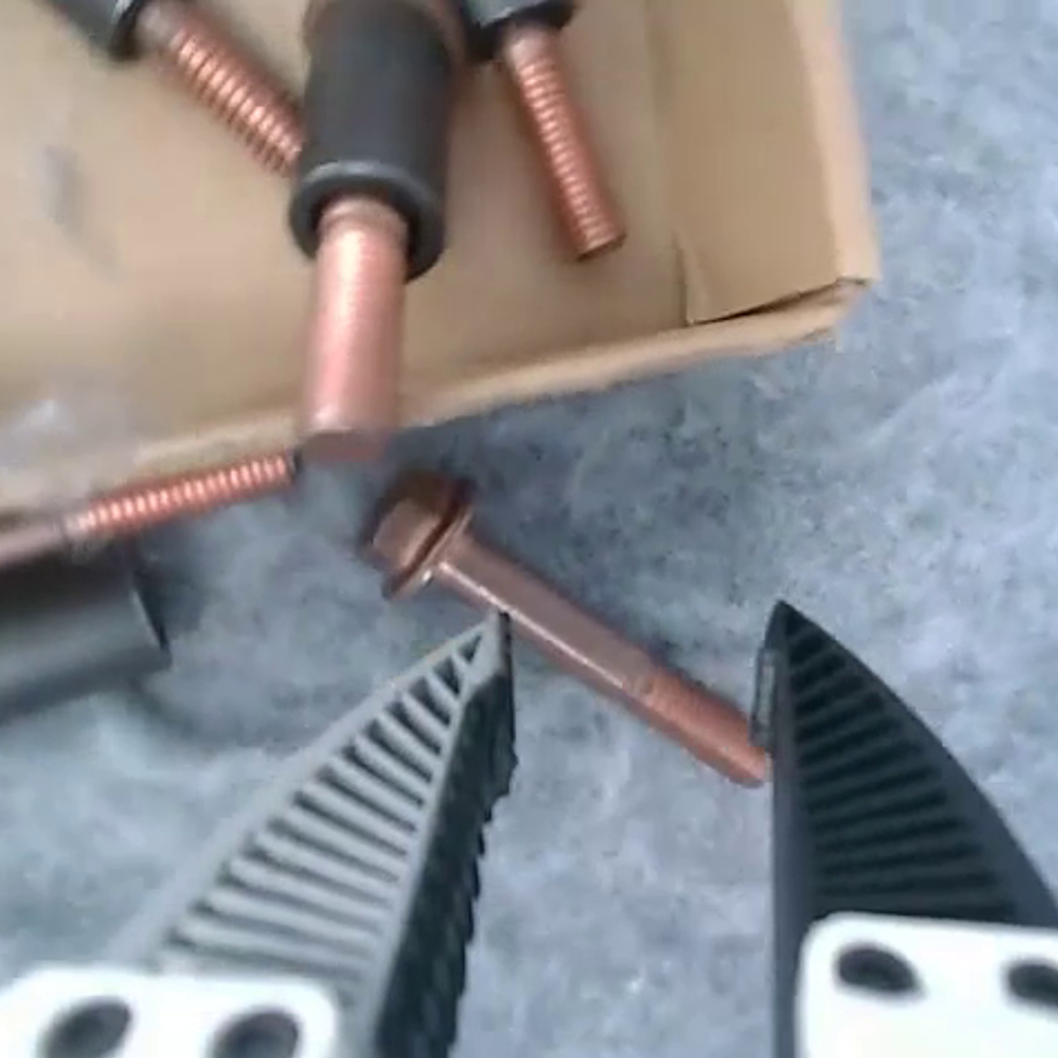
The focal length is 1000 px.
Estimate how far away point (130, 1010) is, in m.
0.070
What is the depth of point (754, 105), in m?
0.130
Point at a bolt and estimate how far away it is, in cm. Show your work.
Location: (581, 650)
Edge pixels: (386, 502), (706, 764)
Size in pixels = sqrt((706 - 386)**2 + (764 - 502)**2) = 414 px
Real size ~ 6.5 cm
Distance = focal length * real size / size in pixels = 1000 * 6.5 / 414 = 15.7 cm
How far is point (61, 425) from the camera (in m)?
0.100
